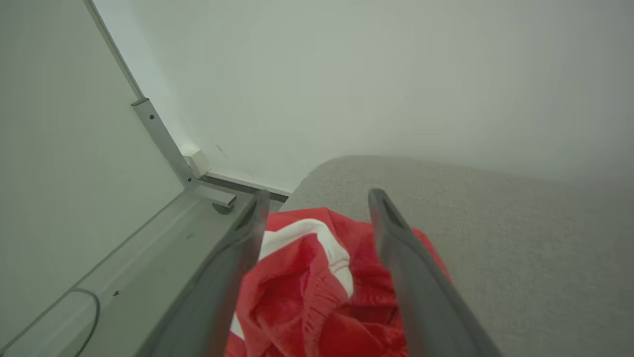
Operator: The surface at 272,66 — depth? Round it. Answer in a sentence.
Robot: The surface at 272,66 appears at a camera distance of 50 cm.
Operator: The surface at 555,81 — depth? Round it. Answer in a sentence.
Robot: The surface at 555,81 appears at a camera distance of 32 cm.
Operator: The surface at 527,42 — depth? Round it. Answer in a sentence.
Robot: The surface at 527,42 appears at a camera distance of 32 cm.
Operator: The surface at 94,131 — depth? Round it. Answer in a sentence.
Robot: The surface at 94,131 appears at a camera distance of 54 cm.
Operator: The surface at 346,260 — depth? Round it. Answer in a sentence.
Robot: The surface at 346,260 appears at a camera distance of 12 cm.
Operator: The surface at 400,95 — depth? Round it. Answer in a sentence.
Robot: The surface at 400,95 appears at a camera distance of 43 cm.
